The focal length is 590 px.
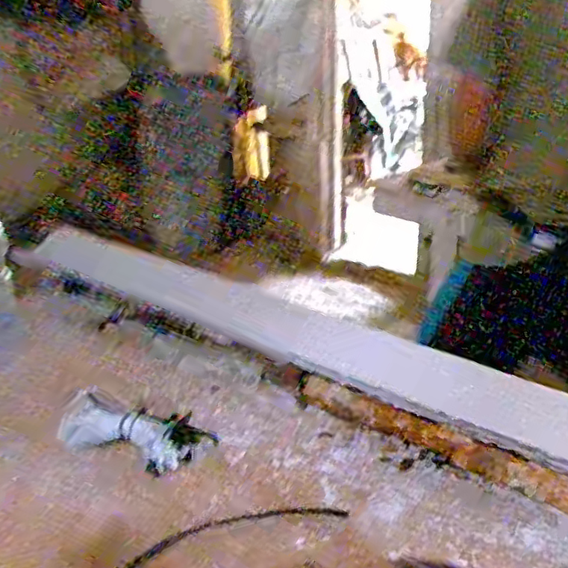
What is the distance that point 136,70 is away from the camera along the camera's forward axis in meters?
0.450

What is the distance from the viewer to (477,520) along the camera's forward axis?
1.887 feet

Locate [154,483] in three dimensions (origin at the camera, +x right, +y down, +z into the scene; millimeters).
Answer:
(-118, 189, 617)

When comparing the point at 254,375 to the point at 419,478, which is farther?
the point at 254,375

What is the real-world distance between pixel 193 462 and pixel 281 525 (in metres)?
0.121

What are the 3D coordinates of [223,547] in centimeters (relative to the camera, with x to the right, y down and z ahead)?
(-4.7, 22.5, 54.7)

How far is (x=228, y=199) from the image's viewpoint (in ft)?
2.324

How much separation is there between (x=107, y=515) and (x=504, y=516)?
0.369 m

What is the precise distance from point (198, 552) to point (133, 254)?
0.303 m

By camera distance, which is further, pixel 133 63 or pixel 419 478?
pixel 419 478

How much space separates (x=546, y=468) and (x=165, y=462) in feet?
1.247

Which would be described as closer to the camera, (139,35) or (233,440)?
(139,35)

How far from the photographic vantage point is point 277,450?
679 millimetres

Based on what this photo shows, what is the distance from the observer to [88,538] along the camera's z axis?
1.828 feet

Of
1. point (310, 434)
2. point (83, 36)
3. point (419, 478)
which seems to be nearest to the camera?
point (83, 36)

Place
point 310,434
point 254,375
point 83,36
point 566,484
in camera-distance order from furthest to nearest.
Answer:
point 254,375 → point 310,434 → point 566,484 → point 83,36

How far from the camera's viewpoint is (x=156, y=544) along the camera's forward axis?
0.561 metres

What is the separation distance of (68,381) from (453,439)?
15.50 inches

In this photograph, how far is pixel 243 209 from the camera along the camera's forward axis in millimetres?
728

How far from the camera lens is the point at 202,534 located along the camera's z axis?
56.1 centimetres

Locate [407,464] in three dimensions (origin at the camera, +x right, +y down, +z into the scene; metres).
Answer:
(0.135, 0.194, 0.641)

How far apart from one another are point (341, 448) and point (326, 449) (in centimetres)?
1.7

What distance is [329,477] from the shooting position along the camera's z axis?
25.27 inches
